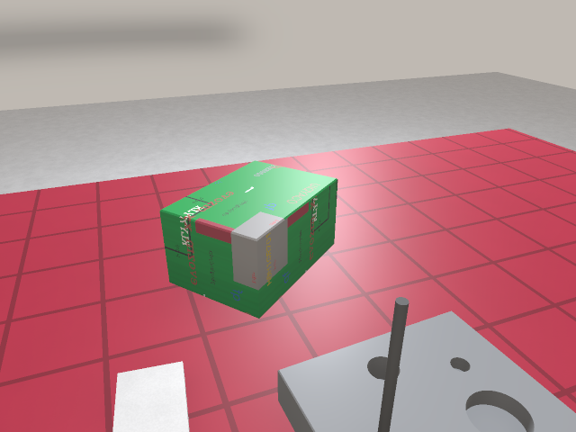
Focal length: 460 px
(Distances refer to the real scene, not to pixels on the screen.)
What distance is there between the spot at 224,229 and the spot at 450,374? Approx. 13 centimetres.
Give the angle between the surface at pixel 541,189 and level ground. Approx. 0°.
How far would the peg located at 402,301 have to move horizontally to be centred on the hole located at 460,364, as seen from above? Approx. 5 centimetres.
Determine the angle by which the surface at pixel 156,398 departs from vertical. Approx. 90°.
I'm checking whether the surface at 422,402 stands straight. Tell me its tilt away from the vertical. Approx. 90°.
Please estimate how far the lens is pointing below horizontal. Approx. 27°.
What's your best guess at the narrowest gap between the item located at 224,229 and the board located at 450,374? Approx. 5 centimetres.
